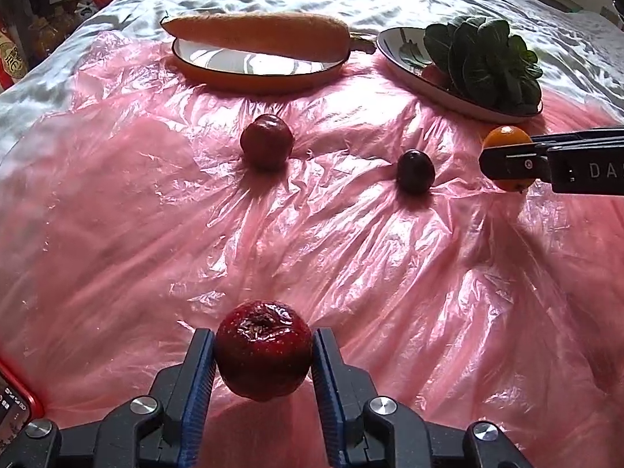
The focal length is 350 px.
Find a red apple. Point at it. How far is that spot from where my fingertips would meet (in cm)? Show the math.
Where the fingertips would meet: pixel (260, 339), depth ≈ 13.1 cm
Red apple: pixel (263, 348), depth ≈ 10.1 cm
Ahead = object depth - fingertip depth = 10.1 - 13.1 = -3.0 cm
Right of the fingertips ≈ 0.1 cm
Down from the fingertips ≈ -0.5 cm
Total distance = √(ahead² + right² + down²) = √((-3.0)² + 0.1² + (-0.5)²) = 3.0 cm
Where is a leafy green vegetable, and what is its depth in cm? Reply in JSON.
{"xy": [490, 64], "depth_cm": 23.5}
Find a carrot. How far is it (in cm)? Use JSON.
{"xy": [301, 36], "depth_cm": 27.8}
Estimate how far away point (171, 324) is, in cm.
14.9
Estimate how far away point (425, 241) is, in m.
0.180
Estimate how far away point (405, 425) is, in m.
0.068
